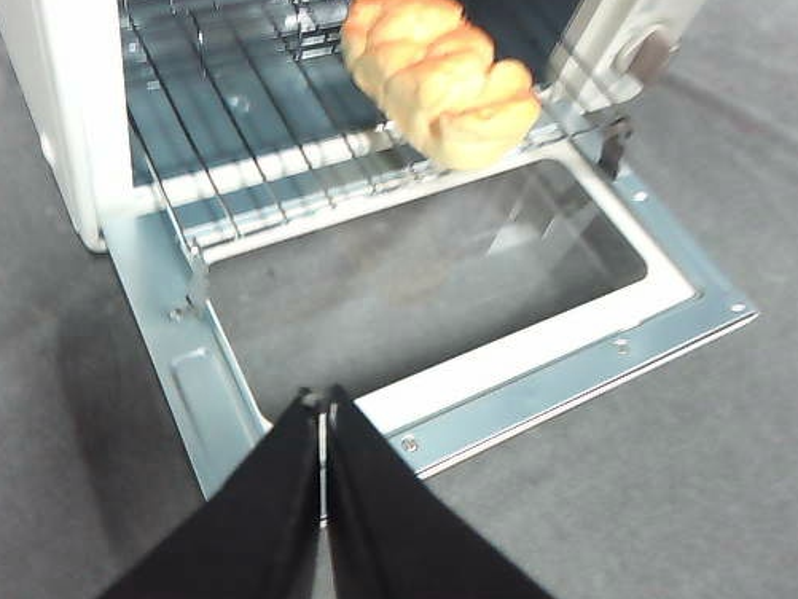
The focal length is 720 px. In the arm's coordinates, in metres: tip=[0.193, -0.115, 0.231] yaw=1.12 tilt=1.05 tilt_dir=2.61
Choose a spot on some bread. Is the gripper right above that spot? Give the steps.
Bread: pixel (440, 75)
Where the gripper would land: below the image
Error right in the image: about 0.064 m
Error up in the image: about 0.211 m
Image right, in the arm's axes = (cos(yaw), sin(yaw)) = (cos(1.12), sin(1.12)) = (0.436, 0.900)
Image up, in the arm's axes = (-sin(yaw), cos(yaw)) = (-0.900, 0.436)
Move = error right * image right + error up * image up = 0.064 * (0.436, 0.900) + 0.211 * (-0.900, 0.436) = (-0.162, 0.150) m
New position = tip + move = (0.193, -0.115) + (-0.162, 0.150) = (0.031, 0.035) m
Distance to move = sqrt((-0.162)^2 + 0.150^2) = 0.221 m
Lined up (within 0.02 m)? 0.221 >= 0.02, so no
